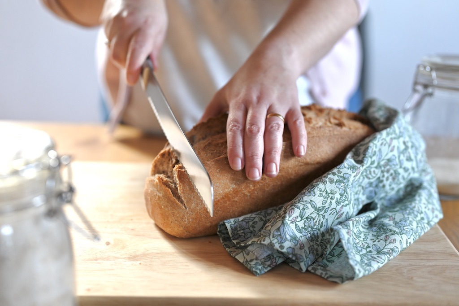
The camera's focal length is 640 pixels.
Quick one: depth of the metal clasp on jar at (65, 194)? 563 mm
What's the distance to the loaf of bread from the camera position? 730 mm
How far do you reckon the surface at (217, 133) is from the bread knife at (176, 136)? 72 mm
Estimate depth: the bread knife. 735 mm
